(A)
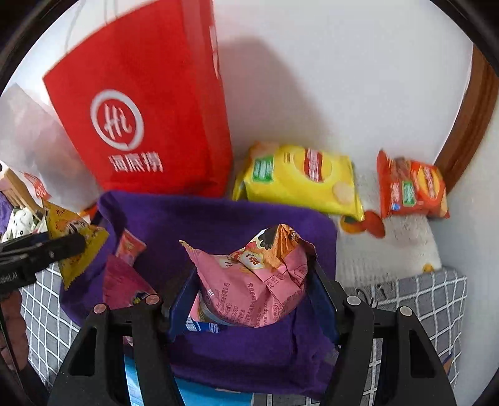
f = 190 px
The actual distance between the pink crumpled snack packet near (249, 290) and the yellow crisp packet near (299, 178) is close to 19 centimeters.
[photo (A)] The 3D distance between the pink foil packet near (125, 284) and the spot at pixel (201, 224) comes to 13 centimeters.
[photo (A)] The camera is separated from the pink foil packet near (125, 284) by 15 centimeters.
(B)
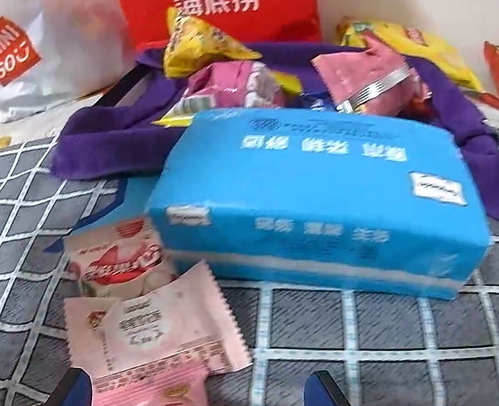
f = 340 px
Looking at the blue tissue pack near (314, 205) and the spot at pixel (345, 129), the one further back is the spot at pixel (345, 129).
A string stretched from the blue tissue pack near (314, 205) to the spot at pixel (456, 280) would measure 8 centimeters.
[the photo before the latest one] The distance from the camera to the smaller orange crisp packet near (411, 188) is 25 centimeters.
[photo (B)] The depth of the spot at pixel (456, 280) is 14 centimeters.
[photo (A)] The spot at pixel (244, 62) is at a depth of 21 centimeters.
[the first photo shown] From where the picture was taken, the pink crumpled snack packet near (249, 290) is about 9 centimeters away.
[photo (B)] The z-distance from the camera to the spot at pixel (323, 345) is 15 centimeters.
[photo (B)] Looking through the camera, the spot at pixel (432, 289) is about 15 centimeters away.
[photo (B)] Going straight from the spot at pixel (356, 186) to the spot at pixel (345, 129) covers 4 centimeters.
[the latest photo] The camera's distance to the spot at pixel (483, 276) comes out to 17 centimeters.
